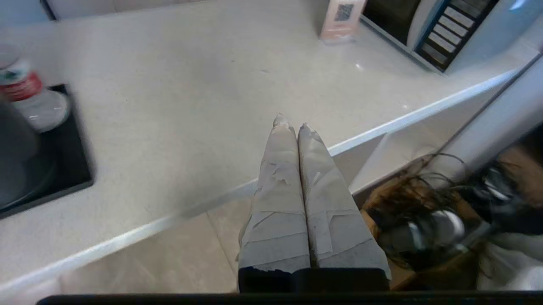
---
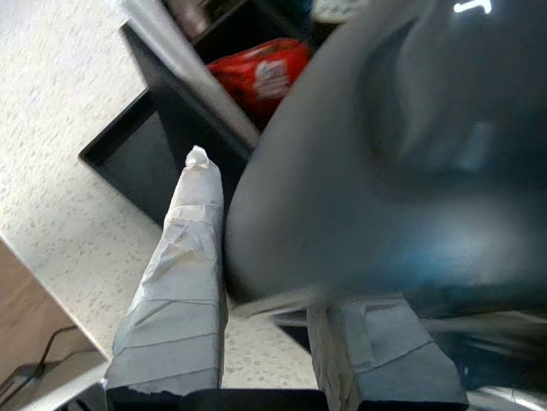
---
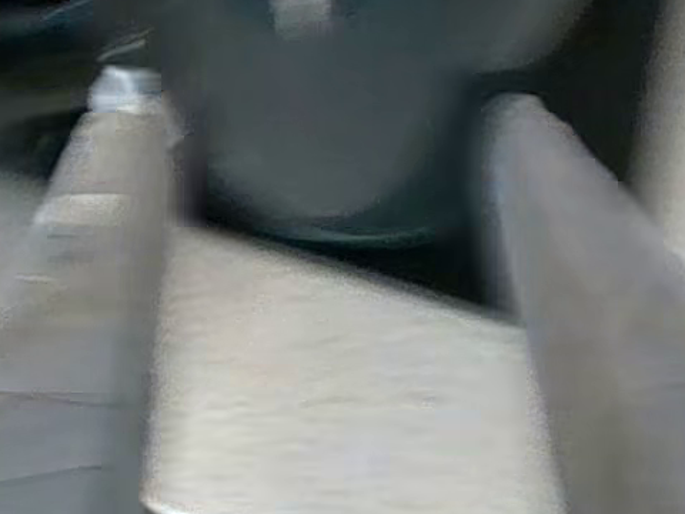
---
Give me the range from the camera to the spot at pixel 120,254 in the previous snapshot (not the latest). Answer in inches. 11.8 inches.
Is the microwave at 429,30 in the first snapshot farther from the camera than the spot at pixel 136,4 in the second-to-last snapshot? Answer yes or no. Yes.
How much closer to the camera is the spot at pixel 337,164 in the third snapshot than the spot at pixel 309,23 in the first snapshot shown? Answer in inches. 21.2 inches.
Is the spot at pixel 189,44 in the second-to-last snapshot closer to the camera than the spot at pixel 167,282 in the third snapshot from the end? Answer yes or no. Yes.
